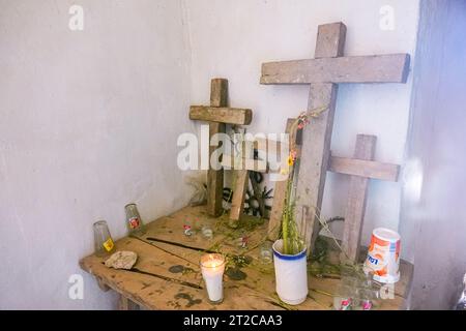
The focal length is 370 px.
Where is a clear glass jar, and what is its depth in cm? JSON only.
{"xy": [103, 239], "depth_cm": 103.3}
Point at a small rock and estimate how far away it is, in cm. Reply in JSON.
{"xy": [122, 260], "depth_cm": 98.1}
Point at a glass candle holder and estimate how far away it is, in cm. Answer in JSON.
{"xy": [213, 275], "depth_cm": 82.1}
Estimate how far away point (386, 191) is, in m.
0.970
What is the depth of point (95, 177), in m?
1.028
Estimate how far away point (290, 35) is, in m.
1.055
